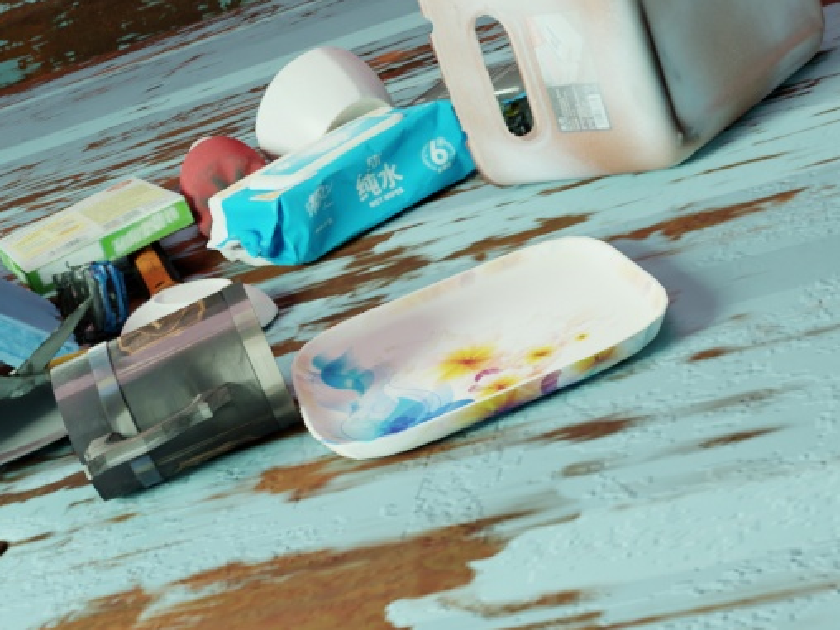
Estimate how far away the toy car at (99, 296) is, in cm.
106.9
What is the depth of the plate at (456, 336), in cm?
78.0
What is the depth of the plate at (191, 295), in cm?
98.4
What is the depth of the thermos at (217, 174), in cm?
127.8
